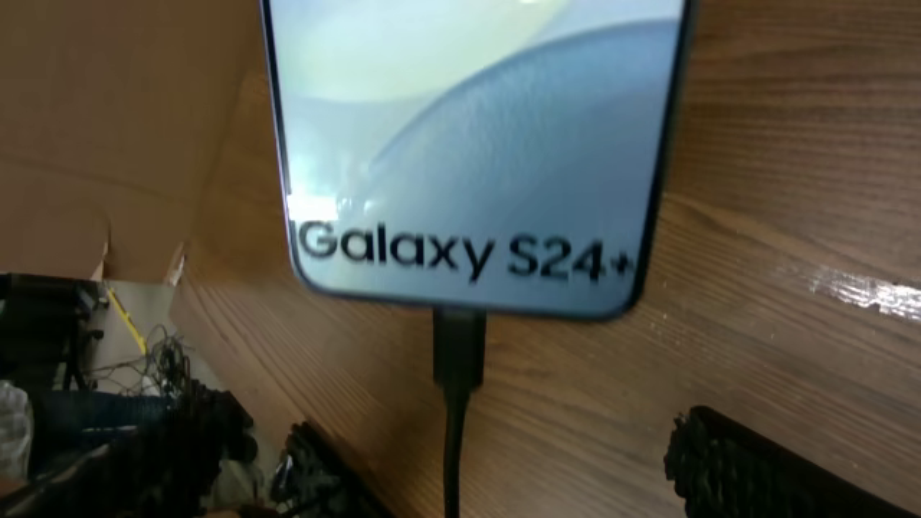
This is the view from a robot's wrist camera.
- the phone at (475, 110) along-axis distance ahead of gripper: 0.7 in
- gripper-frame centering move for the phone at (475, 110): right 0.1 in, up 2.4 in
